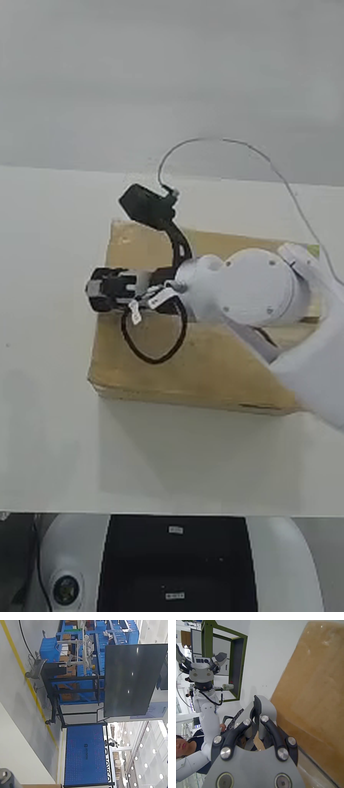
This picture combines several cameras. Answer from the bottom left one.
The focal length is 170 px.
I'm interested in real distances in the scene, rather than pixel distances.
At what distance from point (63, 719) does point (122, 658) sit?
2.190 m

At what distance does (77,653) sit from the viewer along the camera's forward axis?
3.100 meters

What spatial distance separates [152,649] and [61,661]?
1.426 meters

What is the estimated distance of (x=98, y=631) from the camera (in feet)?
13.783

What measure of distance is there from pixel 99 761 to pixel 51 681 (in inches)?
73.70

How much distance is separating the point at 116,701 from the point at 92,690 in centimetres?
46.1

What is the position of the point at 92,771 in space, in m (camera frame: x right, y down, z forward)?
(0.165, 1.373, 3.236)

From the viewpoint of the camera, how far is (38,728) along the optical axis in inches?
97.81

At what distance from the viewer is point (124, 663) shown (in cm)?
227.1

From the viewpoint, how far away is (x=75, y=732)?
12.945 feet

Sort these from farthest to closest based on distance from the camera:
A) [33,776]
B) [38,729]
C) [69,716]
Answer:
1. [69,716]
2. [38,729]
3. [33,776]

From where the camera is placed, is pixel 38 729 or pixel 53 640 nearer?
pixel 38 729

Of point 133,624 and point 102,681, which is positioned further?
point 133,624

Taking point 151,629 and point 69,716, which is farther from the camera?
point 151,629

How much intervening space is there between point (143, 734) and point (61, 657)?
12.940 ft

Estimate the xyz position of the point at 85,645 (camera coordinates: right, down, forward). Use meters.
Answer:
(0.027, -1.039, 3.113)

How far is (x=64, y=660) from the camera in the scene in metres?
2.973

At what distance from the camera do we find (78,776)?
3.189 m

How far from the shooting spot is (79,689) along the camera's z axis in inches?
119.93

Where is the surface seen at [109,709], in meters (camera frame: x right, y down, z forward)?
(0.441, 0.100, 2.920)

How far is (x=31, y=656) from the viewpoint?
2.526m

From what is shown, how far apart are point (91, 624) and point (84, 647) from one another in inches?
70.04

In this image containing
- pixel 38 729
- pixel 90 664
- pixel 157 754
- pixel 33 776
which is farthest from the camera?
pixel 157 754
